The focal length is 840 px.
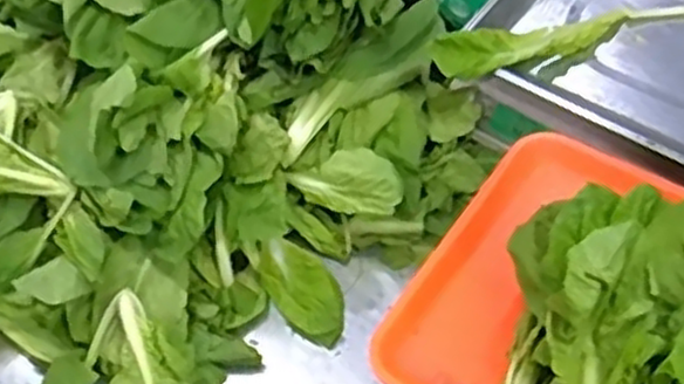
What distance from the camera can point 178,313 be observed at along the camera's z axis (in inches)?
24.60

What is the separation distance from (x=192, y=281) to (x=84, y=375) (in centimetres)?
10.3

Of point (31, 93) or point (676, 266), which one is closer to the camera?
point (676, 266)

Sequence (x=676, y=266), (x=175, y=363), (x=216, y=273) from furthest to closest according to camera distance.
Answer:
(x=216, y=273) → (x=175, y=363) → (x=676, y=266)

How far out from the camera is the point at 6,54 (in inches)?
27.02

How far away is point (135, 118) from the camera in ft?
2.02

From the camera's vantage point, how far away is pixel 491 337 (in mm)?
512

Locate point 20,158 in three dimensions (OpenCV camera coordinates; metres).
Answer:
(-0.232, -0.023, 0.631)

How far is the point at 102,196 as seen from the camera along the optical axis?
614 mm

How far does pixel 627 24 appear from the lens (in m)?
0.66

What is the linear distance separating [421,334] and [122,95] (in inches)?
10.67

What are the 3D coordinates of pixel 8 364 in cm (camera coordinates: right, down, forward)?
(-25.3, 13.3, 65.5)

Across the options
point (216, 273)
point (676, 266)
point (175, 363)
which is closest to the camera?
point (676, 266)

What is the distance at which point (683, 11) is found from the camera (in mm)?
666

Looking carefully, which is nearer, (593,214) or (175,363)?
(593,214)

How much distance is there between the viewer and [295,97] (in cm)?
67.9

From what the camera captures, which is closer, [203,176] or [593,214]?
[593,214]

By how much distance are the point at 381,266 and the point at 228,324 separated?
12.7 cm

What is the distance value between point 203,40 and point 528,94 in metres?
0.25

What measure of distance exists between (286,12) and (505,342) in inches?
11.94

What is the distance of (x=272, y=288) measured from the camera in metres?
0.65

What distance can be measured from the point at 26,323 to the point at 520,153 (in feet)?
1.27

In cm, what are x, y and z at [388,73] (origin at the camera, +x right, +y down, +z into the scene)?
(3.8, -9.5, 67.8)
